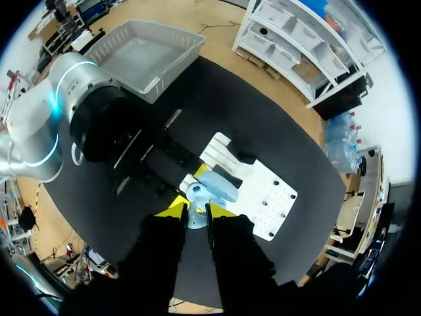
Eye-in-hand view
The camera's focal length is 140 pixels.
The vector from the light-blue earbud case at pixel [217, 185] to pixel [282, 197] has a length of 28.0 centimetres.
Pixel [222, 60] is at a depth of 124.5 centimetres.
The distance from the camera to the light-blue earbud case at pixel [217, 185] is 14.0 centimetres.
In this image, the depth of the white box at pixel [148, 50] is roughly 34.4 centimetres.
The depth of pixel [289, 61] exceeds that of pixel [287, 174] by 64.7 centimetres.
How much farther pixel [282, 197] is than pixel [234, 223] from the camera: 24.4 centimetres.
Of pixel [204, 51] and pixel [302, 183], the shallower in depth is pixel [302, 183].
